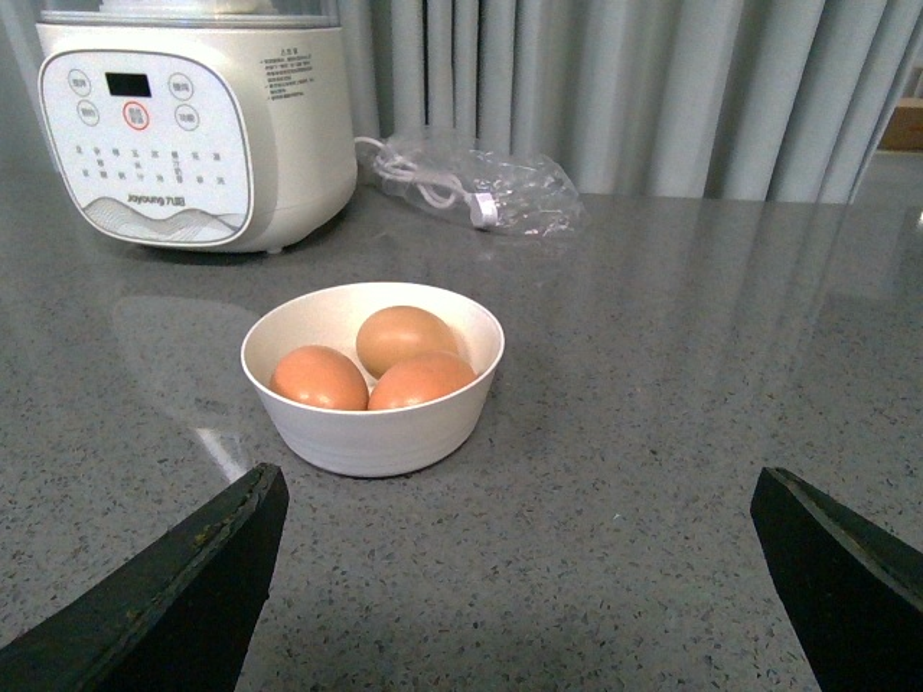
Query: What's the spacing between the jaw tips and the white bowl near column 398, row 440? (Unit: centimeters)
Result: The distance from the fingertips to the white bowl is 13.5 cm.
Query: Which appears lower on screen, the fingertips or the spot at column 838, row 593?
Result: The spot at column 838, row 593 is lower in the image.
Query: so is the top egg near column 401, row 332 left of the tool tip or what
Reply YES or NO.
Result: YES
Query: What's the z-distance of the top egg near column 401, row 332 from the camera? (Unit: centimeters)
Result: From the lens, the top egg near column 401, row 332 is about 28.2 cm away.
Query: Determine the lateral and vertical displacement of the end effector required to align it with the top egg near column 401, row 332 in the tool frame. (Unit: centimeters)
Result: To center the top egg near column 401, row 332 on the tool axis, the gripper moves 3.8 cm left and 6.3 cm down.
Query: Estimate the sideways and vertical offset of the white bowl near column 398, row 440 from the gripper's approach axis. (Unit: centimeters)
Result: To line the gripper up with the white bowl near column 398, row 440 in its own frame, it should move 3.4 cm left and 7.6 cm down.
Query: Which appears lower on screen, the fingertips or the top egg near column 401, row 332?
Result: The fingertips are lower in the photo.
